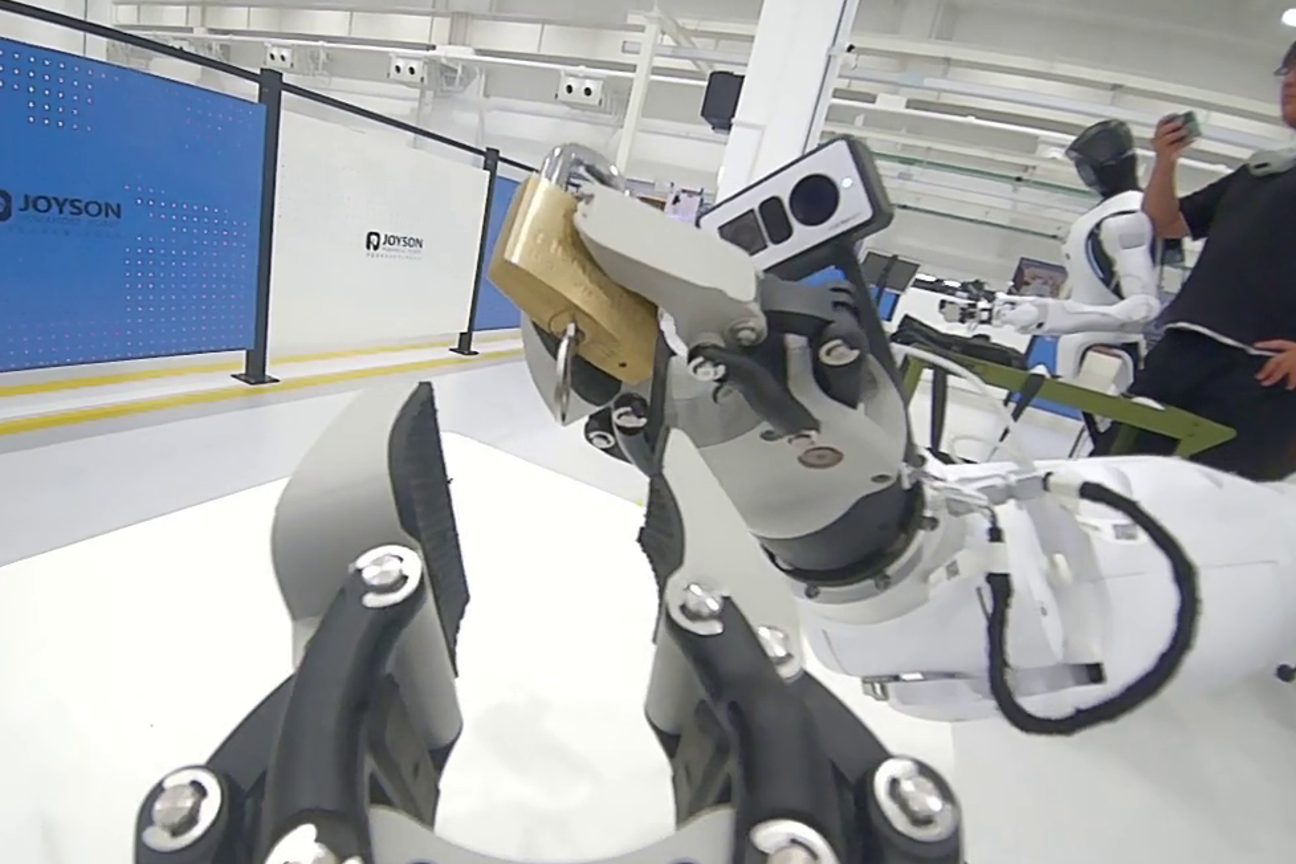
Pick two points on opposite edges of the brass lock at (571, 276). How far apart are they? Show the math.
Real size: about 4.7 cm
Edge pixels: (508, 212), (652, 357)
Size in pixels = sqrt((652 - 508)^2 + (357 - 212)^2) = 204 px
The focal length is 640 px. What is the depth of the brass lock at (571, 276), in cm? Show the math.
Distance = focal length * real size / size in pixels = 640 * 4.7 / 204 = 14.7 cm
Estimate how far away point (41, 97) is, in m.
1.643
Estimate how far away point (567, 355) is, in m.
0.148
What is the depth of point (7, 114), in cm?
158.5
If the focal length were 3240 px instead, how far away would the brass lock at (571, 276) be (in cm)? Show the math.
Distance = focal length * real size / size in pixels = 3240 * 4.7 / 204 = 74.6 cm
